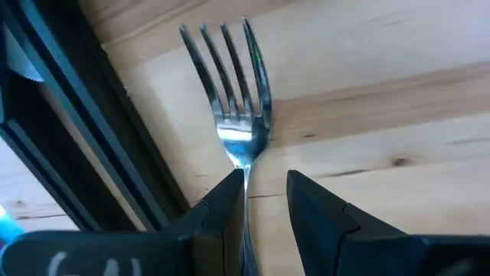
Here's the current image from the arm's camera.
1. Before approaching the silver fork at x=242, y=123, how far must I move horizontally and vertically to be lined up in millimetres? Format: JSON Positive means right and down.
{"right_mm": -12, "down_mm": -22}
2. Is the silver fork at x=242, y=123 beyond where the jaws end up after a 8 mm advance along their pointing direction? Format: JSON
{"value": true}
